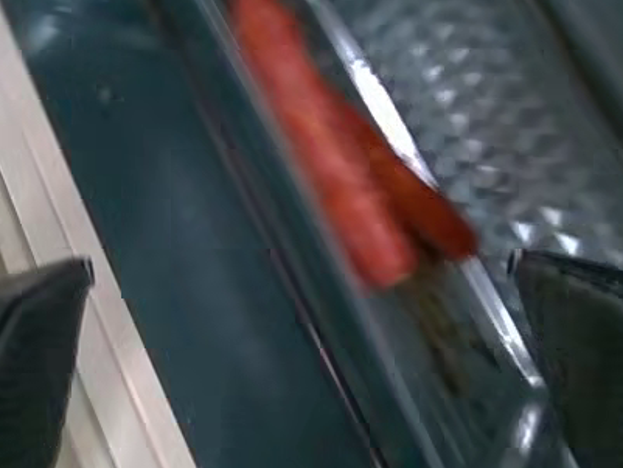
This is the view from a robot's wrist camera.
what is distance of the sausage tray seen at (473, 86) to the camera
Answer in mm. Roughly is fine.
260 mm
Estimate the camera's range to the surface at (482, 81). Answer in mm. Roughly is fine.
259 mm
How much distance separates the camera from the surface at (25, 307), in mm? Roughly is fine.
71 mm
